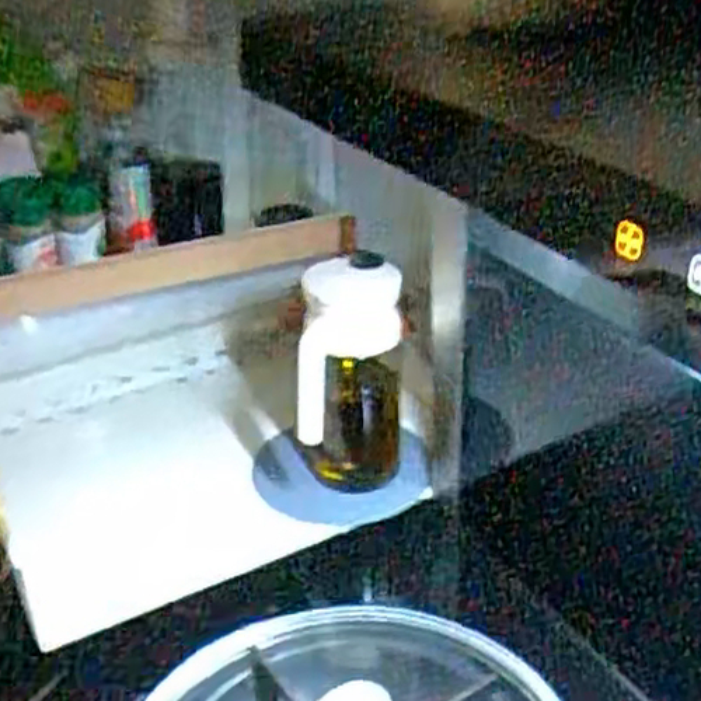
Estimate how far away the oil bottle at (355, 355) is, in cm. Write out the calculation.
Edges: (352, 252), (346, 491)
Actual span ≈ 20.5 cm
Span in the image = √((352 − 346)² + (491 − 252)²) = 239 px
Focal length ≈ 980 px
Depth = focal length × actual span ÷ span in the image = 980 × 20.5 ÷ 239 = 84.1 cm
